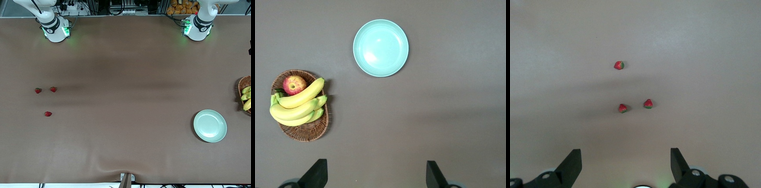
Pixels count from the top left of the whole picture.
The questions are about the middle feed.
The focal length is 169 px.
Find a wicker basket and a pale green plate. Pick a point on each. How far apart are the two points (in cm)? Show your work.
Wicker basket: at (304, 131), depth ≈ 67.9 cm
Pale green plate: at (380, 48), depth ≈ 62.1 cm
Offset in the image plane ≈ 44.3 cm
Depth offset = 67.9 - 62.1 = 5.8 cm
Total distance = √(offset in the image plane² + depth offset²) = √(44.3² + 5.8²) = 44.7 cm
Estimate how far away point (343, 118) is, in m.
0.677
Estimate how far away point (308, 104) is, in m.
0.573
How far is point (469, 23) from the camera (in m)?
0.606
